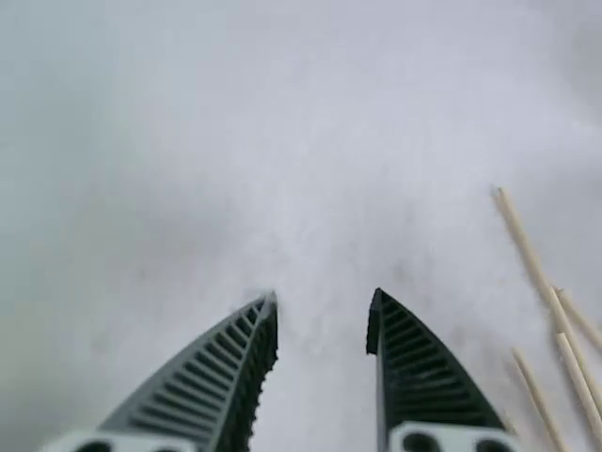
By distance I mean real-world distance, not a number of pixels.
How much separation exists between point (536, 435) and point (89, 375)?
0.211m

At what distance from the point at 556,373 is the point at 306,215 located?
0.481ft

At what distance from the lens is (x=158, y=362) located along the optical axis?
197 millimetres

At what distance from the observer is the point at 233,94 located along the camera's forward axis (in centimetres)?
23.6

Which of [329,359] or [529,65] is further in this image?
[529,65]

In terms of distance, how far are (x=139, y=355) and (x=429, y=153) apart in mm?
180

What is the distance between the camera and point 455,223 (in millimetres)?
227

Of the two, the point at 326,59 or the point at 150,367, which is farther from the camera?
the point at 326,59

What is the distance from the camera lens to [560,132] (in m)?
0.246

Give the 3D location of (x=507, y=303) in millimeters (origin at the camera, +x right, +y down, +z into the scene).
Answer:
(110, 42, 218)

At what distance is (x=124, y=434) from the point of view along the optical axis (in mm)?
77

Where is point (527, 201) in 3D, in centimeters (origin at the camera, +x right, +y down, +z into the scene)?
(12.8, -1.1, 23.4)

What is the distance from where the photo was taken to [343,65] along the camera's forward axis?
247mm

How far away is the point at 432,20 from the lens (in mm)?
264

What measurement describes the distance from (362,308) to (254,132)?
0.108m

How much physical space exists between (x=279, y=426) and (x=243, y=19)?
21.9 cm

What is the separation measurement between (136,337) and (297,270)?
0.082m

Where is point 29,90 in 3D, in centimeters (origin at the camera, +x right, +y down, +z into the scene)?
(-13.9, -6.9, 22.8)

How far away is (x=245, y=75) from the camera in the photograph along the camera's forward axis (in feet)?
0.787

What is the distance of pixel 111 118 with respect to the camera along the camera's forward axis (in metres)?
0.227
